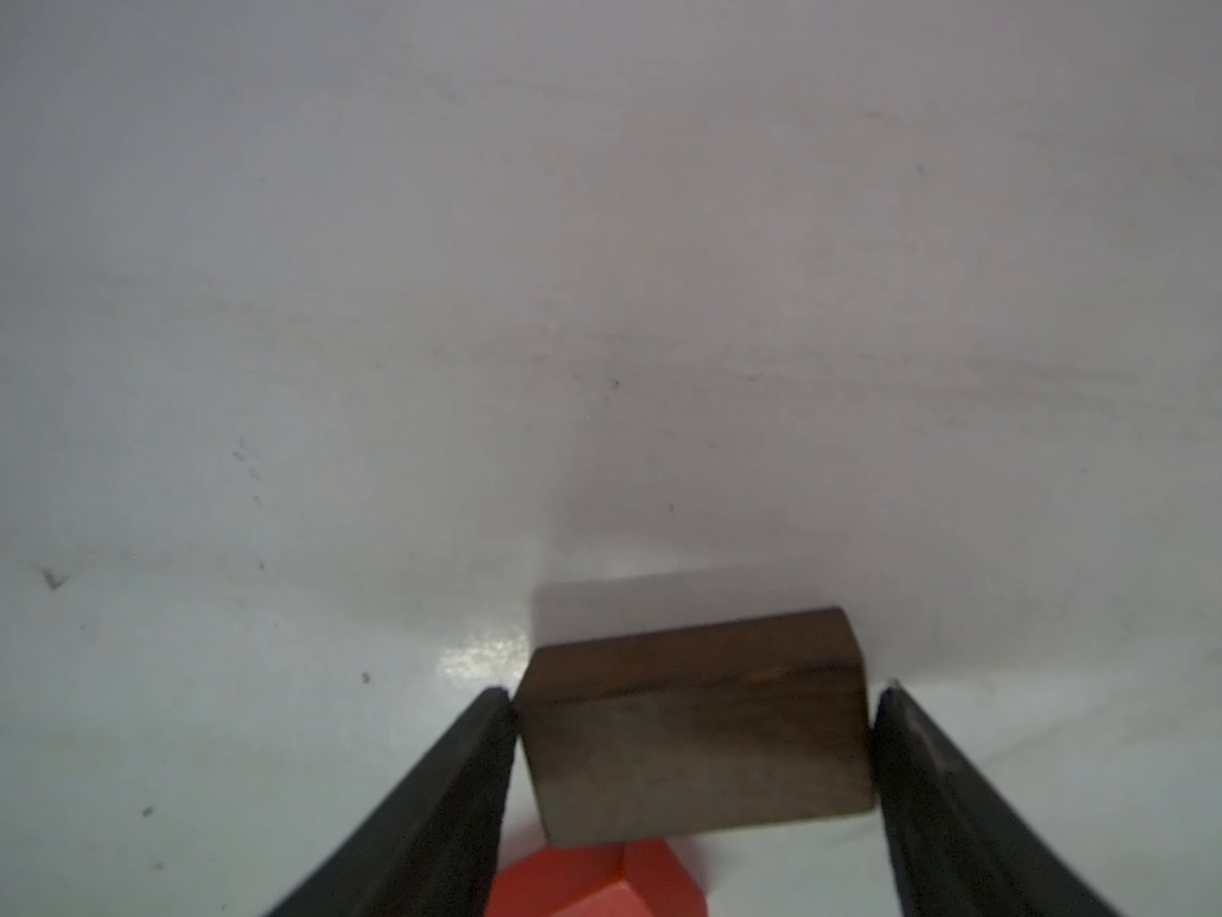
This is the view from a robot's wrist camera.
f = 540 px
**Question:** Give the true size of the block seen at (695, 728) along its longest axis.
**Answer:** About 0.057 m.

